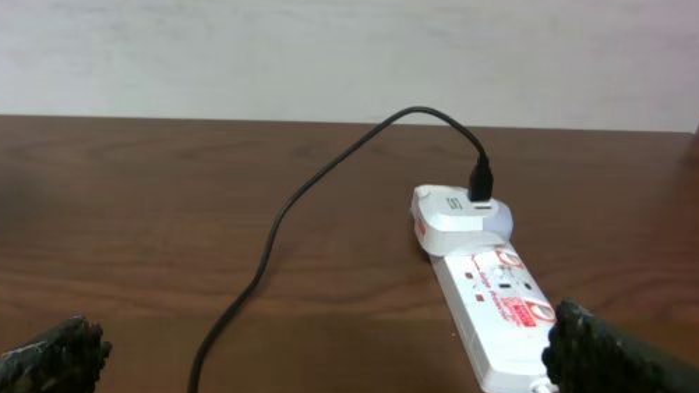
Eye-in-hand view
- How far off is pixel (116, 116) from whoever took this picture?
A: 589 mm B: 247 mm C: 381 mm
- A
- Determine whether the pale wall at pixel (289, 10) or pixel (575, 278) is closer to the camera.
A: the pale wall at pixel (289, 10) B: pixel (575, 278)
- B
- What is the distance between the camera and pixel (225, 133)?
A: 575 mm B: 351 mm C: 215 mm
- A
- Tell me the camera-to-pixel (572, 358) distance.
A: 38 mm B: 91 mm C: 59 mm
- B
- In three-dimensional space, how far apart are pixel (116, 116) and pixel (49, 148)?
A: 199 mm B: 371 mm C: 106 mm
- C
